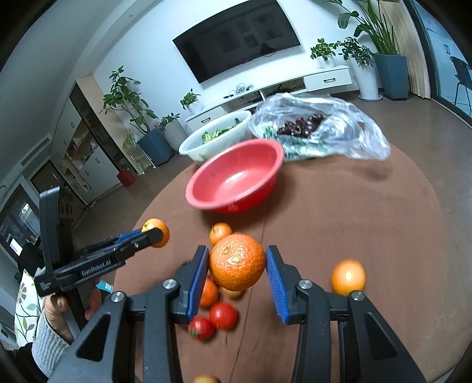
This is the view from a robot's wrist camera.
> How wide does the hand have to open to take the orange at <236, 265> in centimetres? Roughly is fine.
4 centimeters
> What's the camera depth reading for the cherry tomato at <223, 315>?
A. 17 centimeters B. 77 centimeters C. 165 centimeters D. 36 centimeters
A. 17 centimeters
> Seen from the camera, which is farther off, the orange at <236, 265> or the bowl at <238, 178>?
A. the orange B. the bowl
B. the bowl
